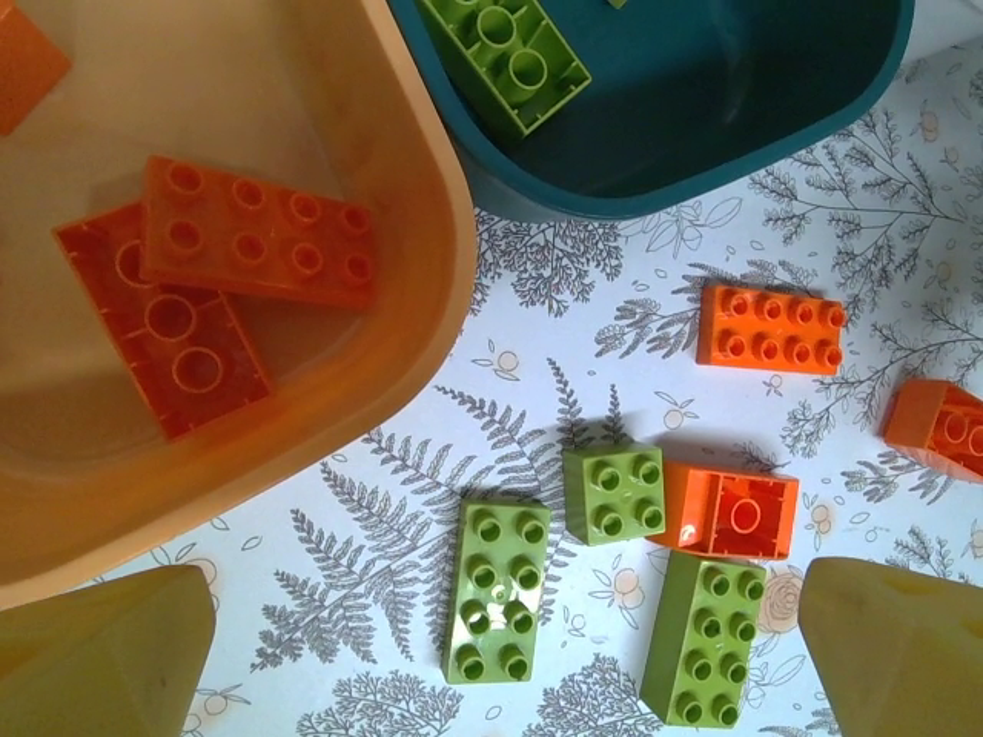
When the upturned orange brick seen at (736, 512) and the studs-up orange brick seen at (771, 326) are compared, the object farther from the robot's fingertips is the studs-up orange brick.
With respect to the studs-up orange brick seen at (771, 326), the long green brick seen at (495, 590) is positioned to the left in the frame.
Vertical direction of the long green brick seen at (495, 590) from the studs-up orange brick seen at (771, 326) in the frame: down
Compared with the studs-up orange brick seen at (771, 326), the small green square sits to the left in the photo.
